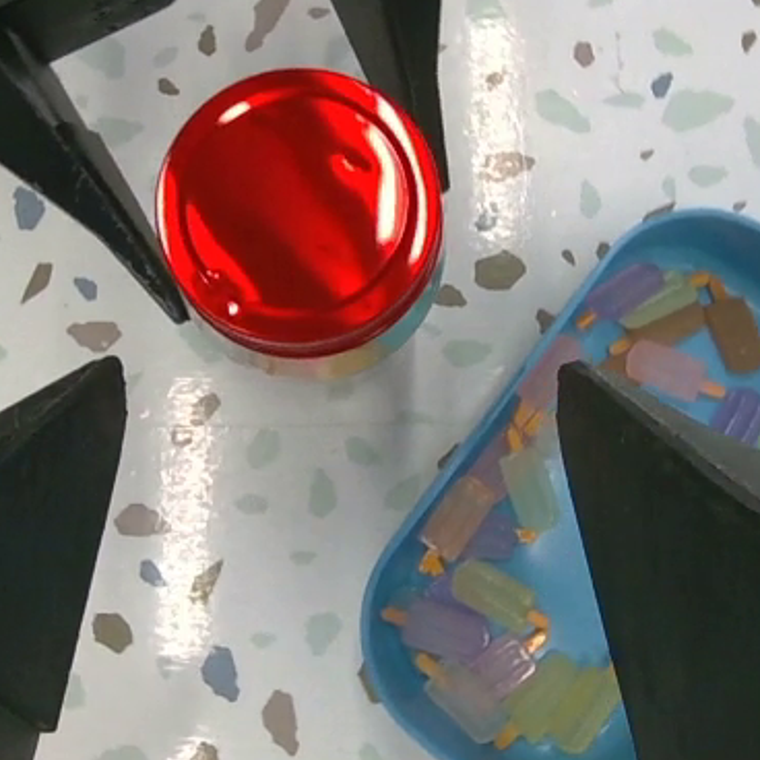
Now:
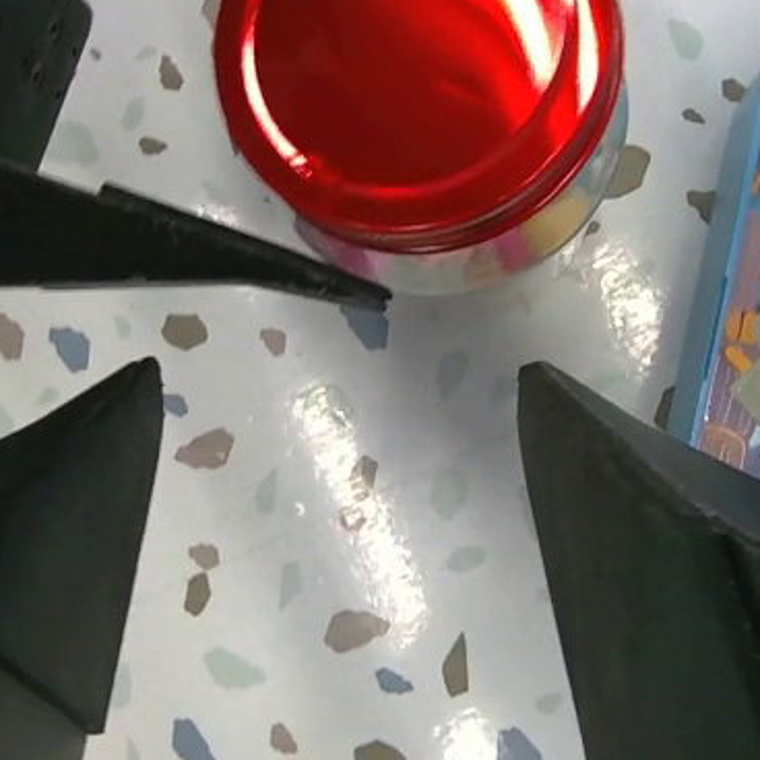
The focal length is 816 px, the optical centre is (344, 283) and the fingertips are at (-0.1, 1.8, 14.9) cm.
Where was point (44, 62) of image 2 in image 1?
[113, 9]
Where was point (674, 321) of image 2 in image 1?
[491, 394]
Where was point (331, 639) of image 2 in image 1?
[120, 521]
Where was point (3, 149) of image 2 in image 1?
[43, 42]
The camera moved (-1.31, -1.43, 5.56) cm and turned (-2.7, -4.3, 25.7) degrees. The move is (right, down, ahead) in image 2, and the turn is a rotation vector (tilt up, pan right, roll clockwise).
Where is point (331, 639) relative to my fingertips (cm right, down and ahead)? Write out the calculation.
Match in image 1: (120, 521)
Lens distortion: small
Without the rotation = (120, 521) rotated by (2.7, 4.3, -25.7) degrees = (298, 536)
Disparity in y = 536 - 639 = -103 px
Pixels from centre = 536 - 283 = 253 px
Depth = (focal length × move down - pixels from centre × move ahead) / disparity = (816 × (-1.43) - 253 × 5.56) / (-103) = (-1166.88 - 1406.68) / (-103) = -2573.56 / (-103) = 25.0 cm
Right of the camera = (x - centre x) × depth / focal length = (331 - 344) × 25.0 / 816 = -0.4 cm
Down from the camera = (y - centre y) × depth / focal length = (639 - 283) × 25.0 / 816 = 10.9 cm
Offset = (right, down, depth) - fingertips = (-0.4, 10.9, 25.0) - (-0.1, 1.8, 14.9) = (-0.3, 9.1, 10.1) cm
Between the fingers? no
